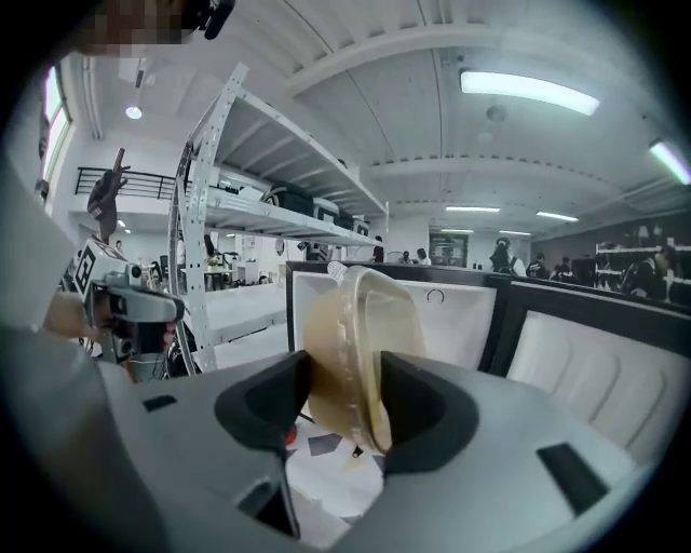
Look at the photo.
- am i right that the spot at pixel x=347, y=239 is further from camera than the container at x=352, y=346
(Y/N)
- Y.
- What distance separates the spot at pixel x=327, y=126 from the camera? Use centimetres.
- About 150.7 centimetres.
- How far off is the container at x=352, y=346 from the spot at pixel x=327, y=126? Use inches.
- About 89.2 inches.
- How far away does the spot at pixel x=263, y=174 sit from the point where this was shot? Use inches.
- About 39.8 inches.
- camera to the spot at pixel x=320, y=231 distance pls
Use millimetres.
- About 913 millimetres.
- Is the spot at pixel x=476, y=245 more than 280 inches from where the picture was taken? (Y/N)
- N.
